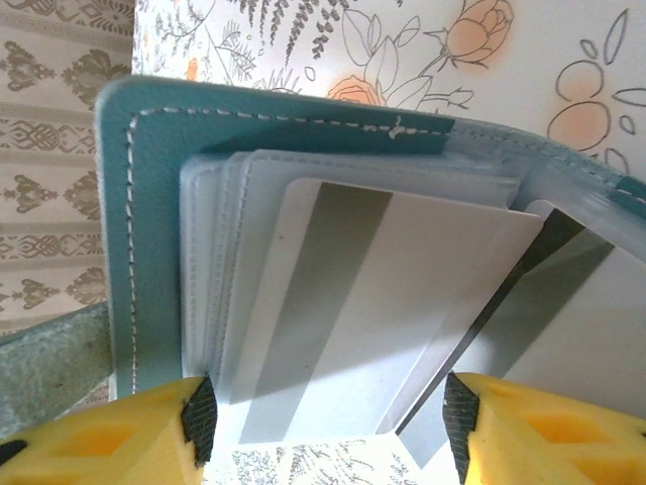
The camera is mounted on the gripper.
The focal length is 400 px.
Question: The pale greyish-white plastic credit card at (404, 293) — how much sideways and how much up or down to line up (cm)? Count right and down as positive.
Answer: [+1.5, -2.6]

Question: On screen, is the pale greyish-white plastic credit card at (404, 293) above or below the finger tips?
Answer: above

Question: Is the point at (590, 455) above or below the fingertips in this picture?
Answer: below

